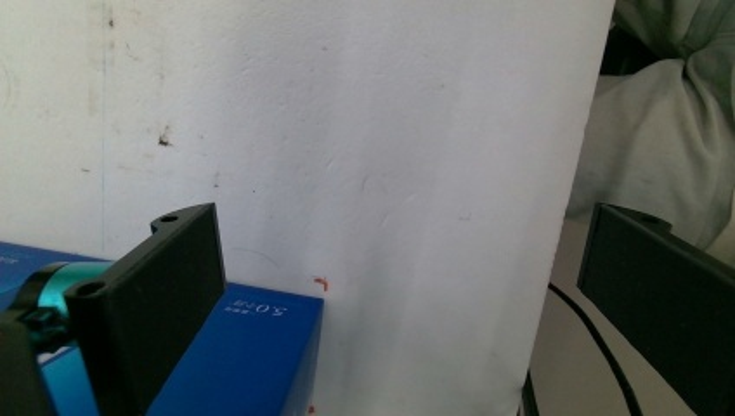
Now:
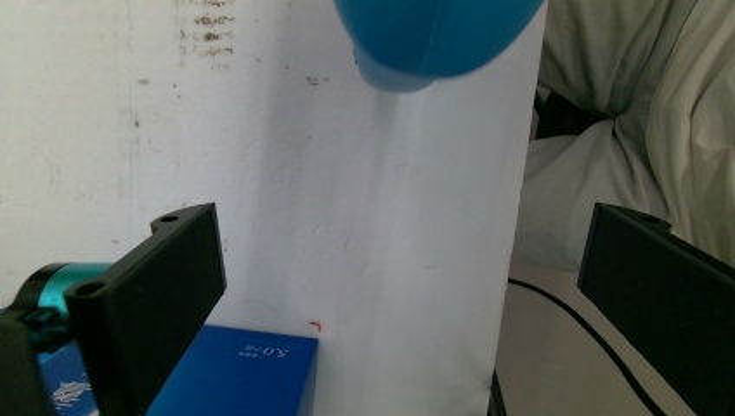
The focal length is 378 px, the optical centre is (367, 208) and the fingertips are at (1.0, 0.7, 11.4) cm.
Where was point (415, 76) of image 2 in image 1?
out of view
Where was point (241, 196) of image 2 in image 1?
[238, 120]
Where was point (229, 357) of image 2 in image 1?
[216, 315]
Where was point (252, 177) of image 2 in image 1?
[251, 96]
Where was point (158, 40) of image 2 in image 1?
out of view
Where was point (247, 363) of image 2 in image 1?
[235, 320]
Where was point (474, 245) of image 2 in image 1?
[521, 193]
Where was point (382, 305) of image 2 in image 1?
[402, 263]
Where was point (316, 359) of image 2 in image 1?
[320, 323]
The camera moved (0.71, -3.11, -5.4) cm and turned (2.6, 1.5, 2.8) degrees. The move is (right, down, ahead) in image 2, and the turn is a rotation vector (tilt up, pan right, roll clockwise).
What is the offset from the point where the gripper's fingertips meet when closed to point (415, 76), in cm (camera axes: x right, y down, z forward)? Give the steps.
In image 1: out of view, so can't triangulate
Estimated depth ≈ 11.2 cm
Right of the camera = (x − centre x) × depth ÷ focal length = (415 − 367) × 11.2 ÷ 378 = 1.4 cm
Down from the camera = (y − centre y) × depth ÷ focal length = (76 − 208) × 11.2 ÷ 378 = -3.9 cm
Offset = (right, down, depth) − fingertips = (1.4, -3.9, 11.2) − (1.0, 0.7, 11.4) = (0.4, -4.6, -0.2) cm
Would the fingertips close on that exact spot? no
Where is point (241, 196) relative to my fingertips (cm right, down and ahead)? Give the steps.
In image 1: (238, 120)
Lens distortion: small
Corrected for the turn = (238, 120) rotated by (-2.6, -1.5, -2.8) degrees = (224, 144)
Shift in y = 144 − 196 = -52 px
Pixels from centre = 144 − 208 = -64 px
Depth = (focal length × move down − pixels from centre × move ahead) ÷ shift = (378 × (-3.11) − (-64) × (-5.4)) ÷ (-52) = (-1175.58 − 345.6) ÷ (-52) = -1521.18 ÷ (-52) = 29.3 cm
Right of the camera = (x − centre x) × depth ÷ focal length = (241 − 367) × 29.3 ÷ 378 = -9.8 cm
Down from the camera = (y − centre y) × depth ÷ focal length = (196 − 208) × 29.3 ÷ 378 = -0.9 cm
Offset = (right, down, depth) − fingertips = (-9.8, -0.9, 29.3) − (1.0, 0.7, 11.4) = (-10.8, -1.6, 17.9) cm
Would the fingertips close on that exact spot? no
